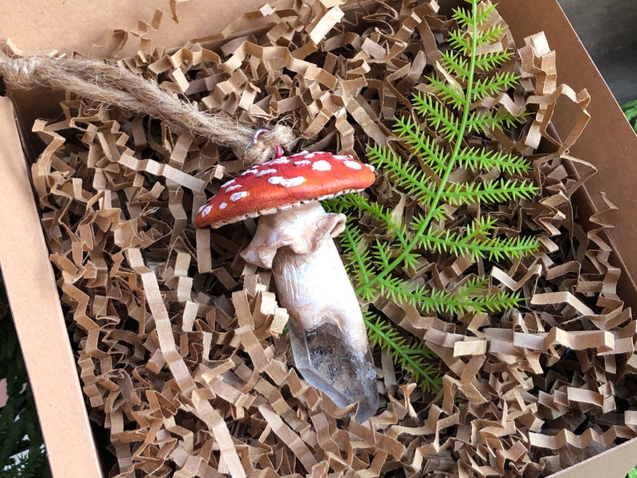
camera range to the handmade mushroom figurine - 0.22m
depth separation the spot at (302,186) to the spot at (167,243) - 0.04m
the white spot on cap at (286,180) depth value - 0.20m
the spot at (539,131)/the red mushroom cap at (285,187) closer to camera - The red mushroom cap at (285,187)
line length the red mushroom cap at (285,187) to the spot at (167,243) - 0.06m
